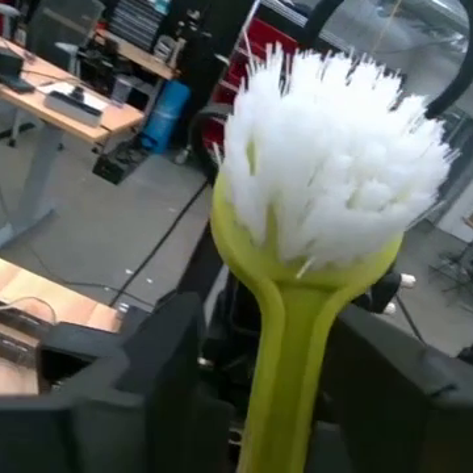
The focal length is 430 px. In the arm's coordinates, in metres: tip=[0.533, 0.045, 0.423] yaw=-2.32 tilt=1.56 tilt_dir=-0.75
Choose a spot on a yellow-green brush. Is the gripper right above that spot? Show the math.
Yellow-green brush: pixel (337, 157)
Where the gripper would land: below the picture
Error right in the picture ≈ -0.010 m
Error up in the picture ≈ -0.020 m, after correcting for the viewing angle (in raw pixels, the point is above the landing spot)
Picture right, in the arm's axes = (cos(yaw), sin(yaw)) = (cos(-2.32), sin(-2.32)) = (-0.681, -0.732)
Picture up, in the arm's axes = (-sin(yaw), cos(yaw)) = (0.732, -0.681)
Move = error right · picture right + error up · picture up = -0.010 · (-0.681, -0.732) + (-0.020) · (0.732, -0.681) = (-0.008, 0.021) m
Goal = tip + move = (0.533, 0.045) + (-0.008, 0.021) = (0.525, 0.066) m
Distance to move = √((-0.008)² + 0.021²) = 0.022 m
Lined up (within 0.02 m)? 0.022 ≥ 0.02, so no
